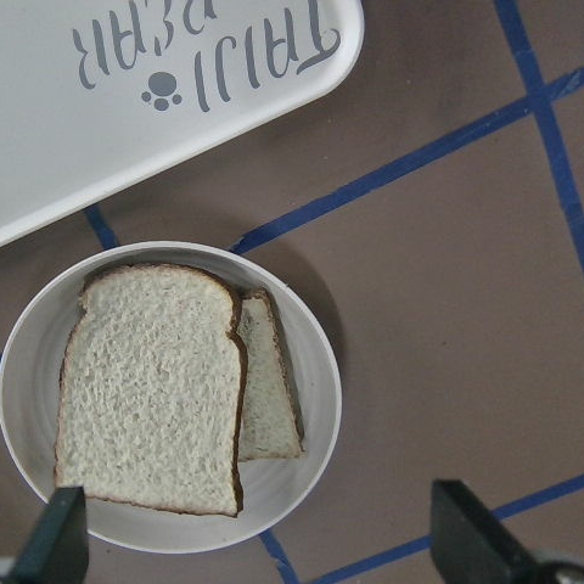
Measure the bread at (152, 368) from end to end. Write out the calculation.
Actual size ≈ 13.4 cm
Endpoints: (147, 507), (157, 265)
Size in pixels = √((157 - 147)² + (507 - 265)²) = 242 px
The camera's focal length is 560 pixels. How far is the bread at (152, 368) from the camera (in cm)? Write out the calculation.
Distance = focal length · actual size / size in pixels = 560 · 13.4 / 242 = 31.0 cm
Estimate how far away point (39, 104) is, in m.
0.31
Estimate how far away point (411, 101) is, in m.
0.30
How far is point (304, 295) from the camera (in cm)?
33.5
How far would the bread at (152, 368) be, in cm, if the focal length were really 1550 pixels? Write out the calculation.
Distance = focal length · actual size / size in pixels = 1550 · 13.4 / 242 = 85.8 cm
